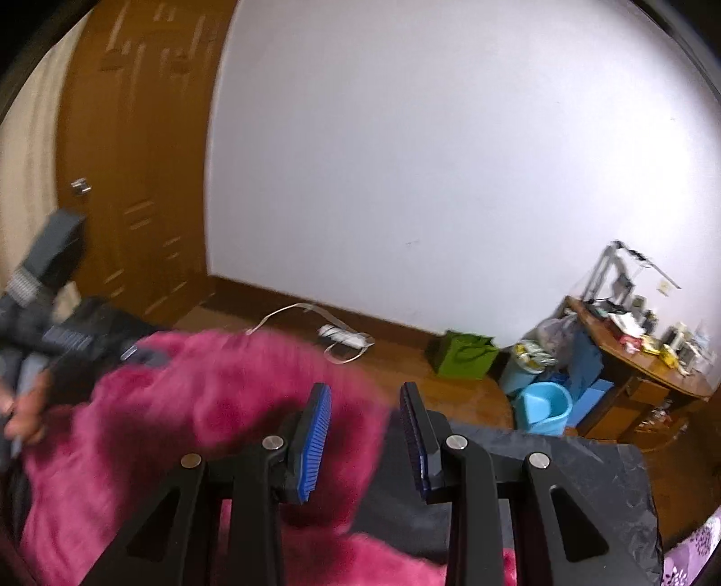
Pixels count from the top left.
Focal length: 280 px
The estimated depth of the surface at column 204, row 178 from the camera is 128.9cm.
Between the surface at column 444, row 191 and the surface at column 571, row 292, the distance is 90.8cm.
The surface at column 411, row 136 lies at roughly 103.1cm from the camera.
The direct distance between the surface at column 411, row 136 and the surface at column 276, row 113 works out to 67.3cm.
